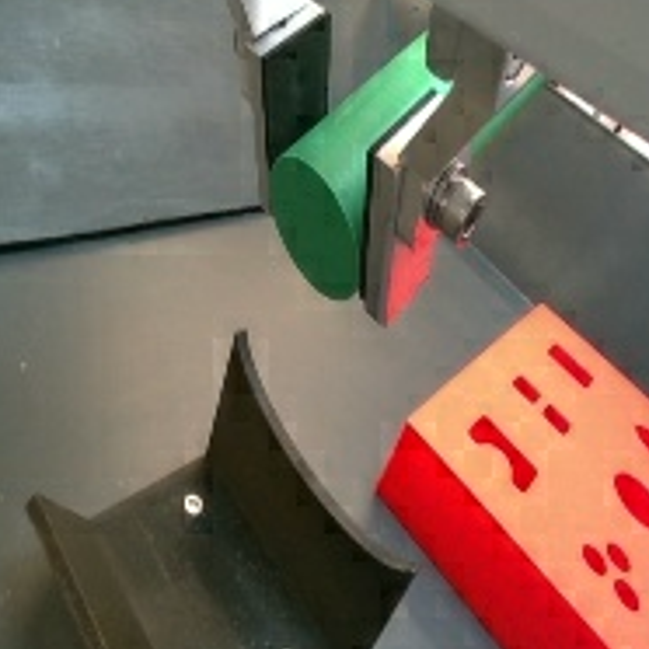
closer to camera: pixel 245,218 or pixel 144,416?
pixel 144,416
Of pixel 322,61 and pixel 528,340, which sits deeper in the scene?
pixel 528,340
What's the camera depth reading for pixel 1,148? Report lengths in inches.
13.8
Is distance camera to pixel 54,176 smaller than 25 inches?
Yep
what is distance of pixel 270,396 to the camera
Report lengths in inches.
14.2
